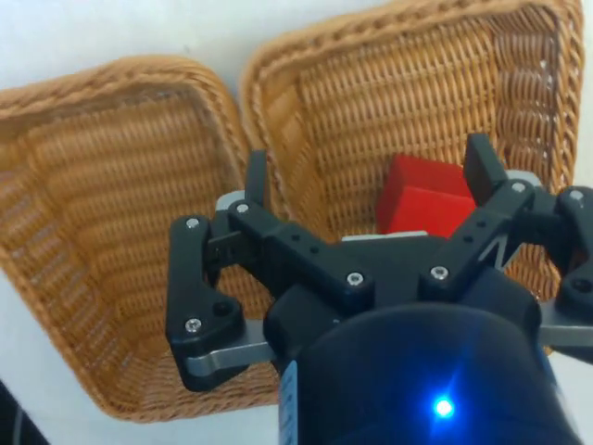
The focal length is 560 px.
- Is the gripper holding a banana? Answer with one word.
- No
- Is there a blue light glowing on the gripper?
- Yes, a bright blue light is glowing on it.
- depth from camera for the cube at column 422, row 198
- 35.8 cm.
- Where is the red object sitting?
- In the right-hand basket
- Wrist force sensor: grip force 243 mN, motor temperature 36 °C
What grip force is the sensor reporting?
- 243 mN
